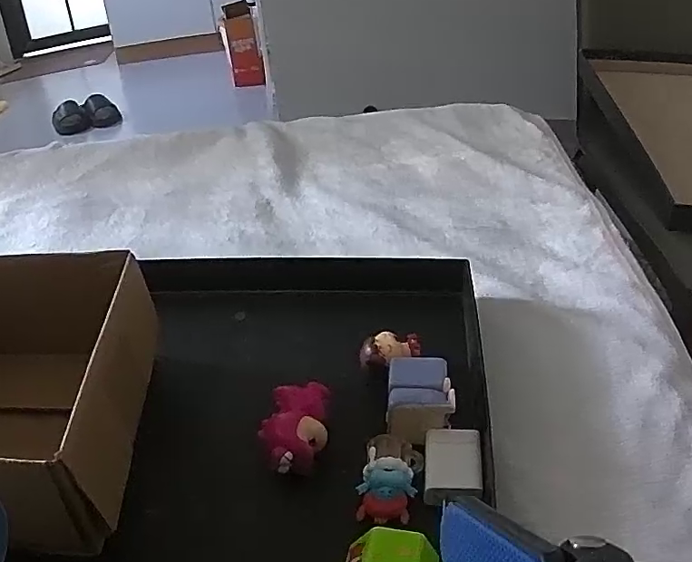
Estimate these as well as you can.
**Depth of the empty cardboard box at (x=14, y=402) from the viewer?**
17.6in

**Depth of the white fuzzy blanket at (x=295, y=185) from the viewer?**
29.2in

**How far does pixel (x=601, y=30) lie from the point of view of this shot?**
33.8in

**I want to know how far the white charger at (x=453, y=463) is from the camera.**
15.4in

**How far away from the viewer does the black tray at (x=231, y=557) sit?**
14.0in

